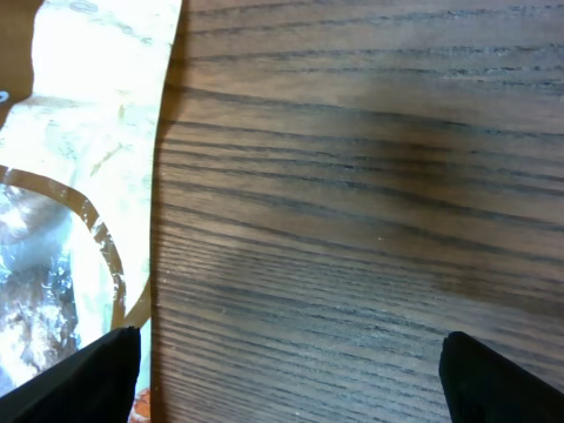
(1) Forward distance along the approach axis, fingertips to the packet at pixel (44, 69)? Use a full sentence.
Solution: Projected onto the approach axis, the distance from the fingertips to the packet at pixel (44, 69) comes to 7.6 centimeters.
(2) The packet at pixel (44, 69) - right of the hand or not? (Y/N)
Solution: N
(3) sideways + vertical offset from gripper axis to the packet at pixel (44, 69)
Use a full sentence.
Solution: To line the gripper up with the packet at pixel (44, 69) in its own frame, it should move 9.3 centimeters to the left and 6.0 centimeters up.
